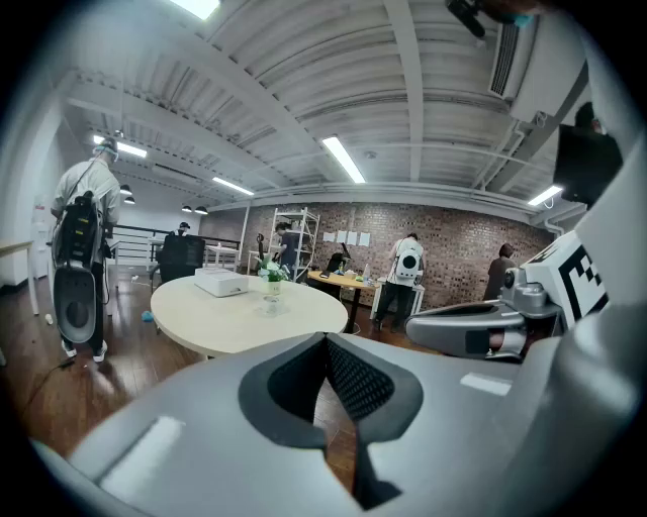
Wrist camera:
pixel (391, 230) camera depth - 298 centimetres
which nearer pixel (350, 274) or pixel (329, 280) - pixel (329, 280)
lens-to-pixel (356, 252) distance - 329 centimetres
